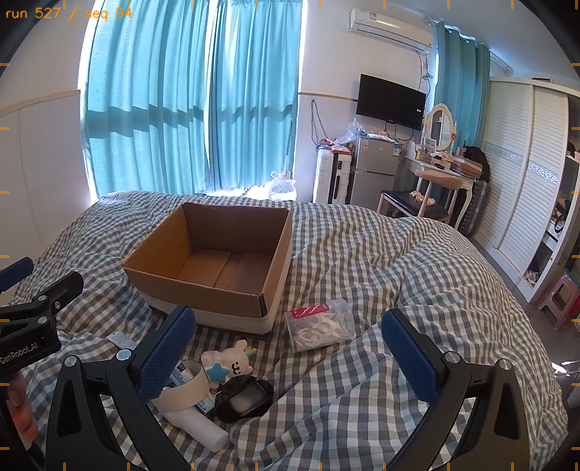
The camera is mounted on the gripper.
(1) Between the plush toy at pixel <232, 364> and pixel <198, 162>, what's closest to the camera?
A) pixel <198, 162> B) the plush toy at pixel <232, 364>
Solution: B
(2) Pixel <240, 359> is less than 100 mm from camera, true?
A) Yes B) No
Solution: B
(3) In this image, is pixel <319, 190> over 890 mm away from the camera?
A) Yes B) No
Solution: A
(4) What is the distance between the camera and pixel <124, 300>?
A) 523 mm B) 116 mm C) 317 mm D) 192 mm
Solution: C
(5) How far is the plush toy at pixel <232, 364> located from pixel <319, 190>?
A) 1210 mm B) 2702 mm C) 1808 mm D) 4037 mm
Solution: C
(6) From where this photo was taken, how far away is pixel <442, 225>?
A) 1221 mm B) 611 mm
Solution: B
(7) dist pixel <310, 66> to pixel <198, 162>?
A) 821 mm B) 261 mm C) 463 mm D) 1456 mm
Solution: D
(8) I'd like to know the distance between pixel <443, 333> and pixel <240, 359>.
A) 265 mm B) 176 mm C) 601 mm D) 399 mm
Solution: A
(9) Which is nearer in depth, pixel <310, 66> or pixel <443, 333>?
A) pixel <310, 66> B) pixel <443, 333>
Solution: B
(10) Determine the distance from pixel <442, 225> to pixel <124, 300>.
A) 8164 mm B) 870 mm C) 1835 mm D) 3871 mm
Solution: B
